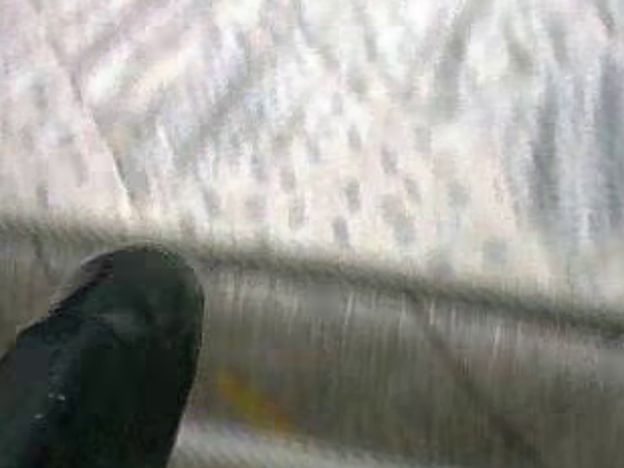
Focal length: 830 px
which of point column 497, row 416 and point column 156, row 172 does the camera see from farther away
Point column 156, row 172
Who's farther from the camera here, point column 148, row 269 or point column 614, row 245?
Point column 614, row 245
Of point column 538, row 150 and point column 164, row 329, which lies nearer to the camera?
Point column 164, row 329
